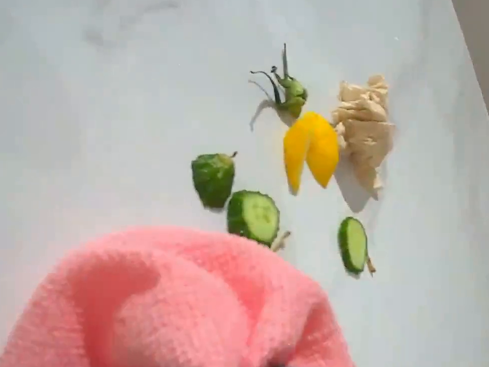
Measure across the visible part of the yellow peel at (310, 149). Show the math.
Actual span ≈ 3.6 cm
Edge pixels: (304, 113), (316, 181)
Span in pixels = √((316 - 304)² + (181 - 113)²) = 69 px
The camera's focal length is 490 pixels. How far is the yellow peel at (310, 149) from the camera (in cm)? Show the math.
Distance = focal length × actual span / span in pixels = 490 × 3.6 / 69 = 25.6 cm
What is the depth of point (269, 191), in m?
0.222
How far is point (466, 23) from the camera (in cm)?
89.2
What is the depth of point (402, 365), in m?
0.296
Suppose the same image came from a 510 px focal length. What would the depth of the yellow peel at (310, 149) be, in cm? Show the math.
Distance = focal length × actual span / span in pixels = 510 × 3.6 / 69 = 26.6 cm
